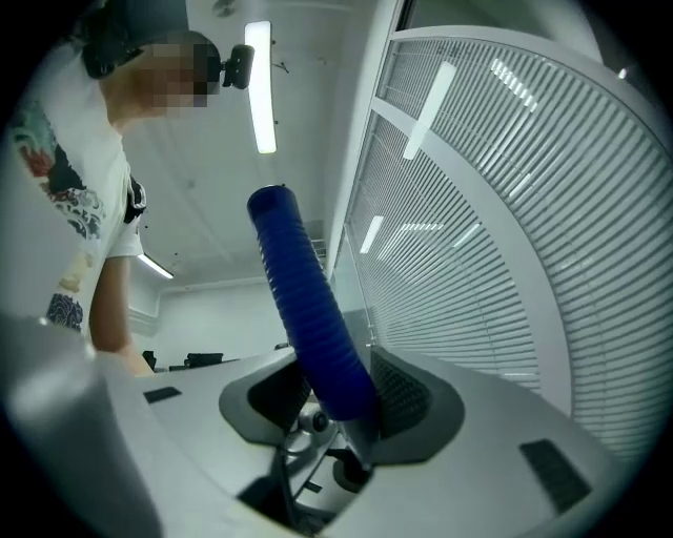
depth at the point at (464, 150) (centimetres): 38
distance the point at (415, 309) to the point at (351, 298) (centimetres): 130
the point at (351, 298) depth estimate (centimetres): 205
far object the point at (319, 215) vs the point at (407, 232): point at (319, 215)
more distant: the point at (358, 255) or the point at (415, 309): point at (358, 255)
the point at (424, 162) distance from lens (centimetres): 58
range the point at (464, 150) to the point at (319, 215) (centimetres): 343
